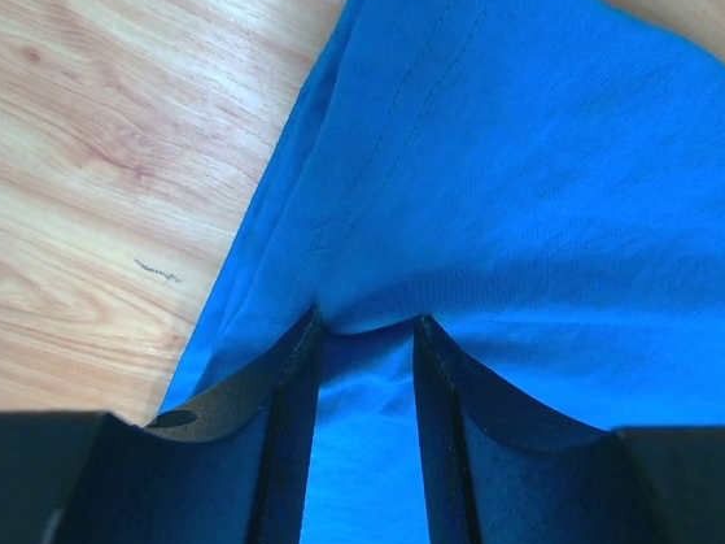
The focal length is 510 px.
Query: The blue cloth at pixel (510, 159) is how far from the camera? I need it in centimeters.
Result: 13
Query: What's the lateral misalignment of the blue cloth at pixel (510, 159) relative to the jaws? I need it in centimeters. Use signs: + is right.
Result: 4
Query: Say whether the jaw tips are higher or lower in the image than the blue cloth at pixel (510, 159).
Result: lower
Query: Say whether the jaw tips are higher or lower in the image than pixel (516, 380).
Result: higher
